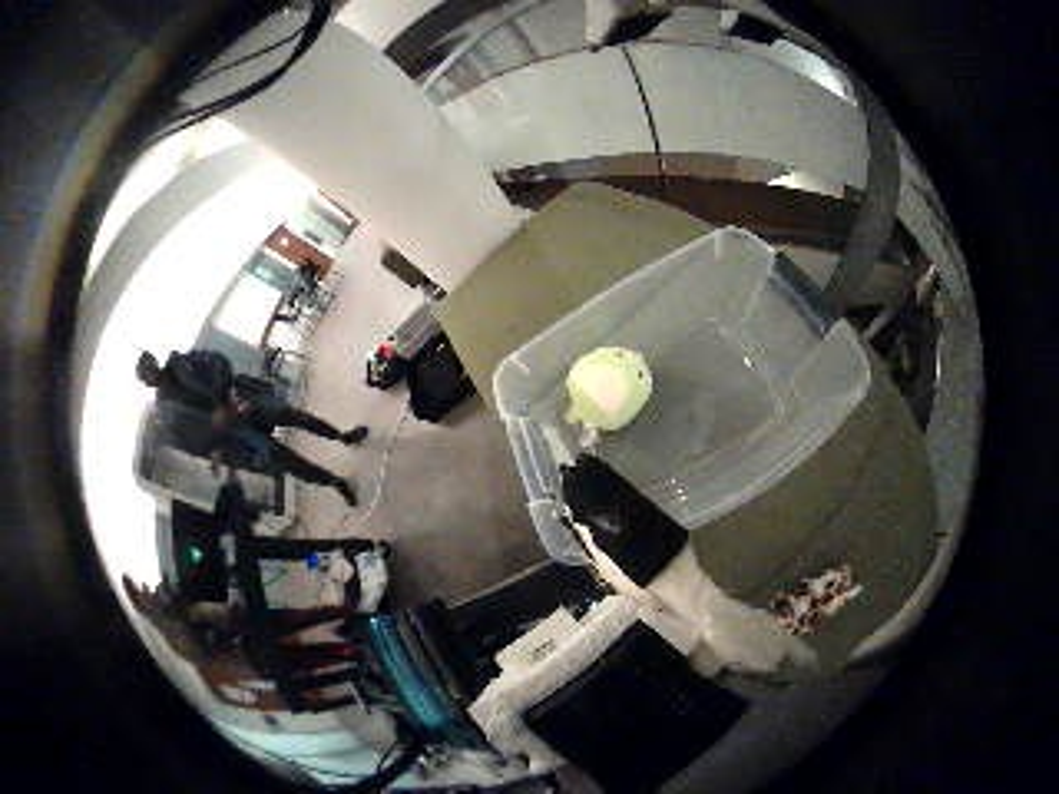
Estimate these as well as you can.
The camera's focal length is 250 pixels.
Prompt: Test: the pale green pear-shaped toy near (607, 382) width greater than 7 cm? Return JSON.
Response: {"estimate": true}

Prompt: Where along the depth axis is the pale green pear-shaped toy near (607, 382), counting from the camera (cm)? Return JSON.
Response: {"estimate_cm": 36.3}

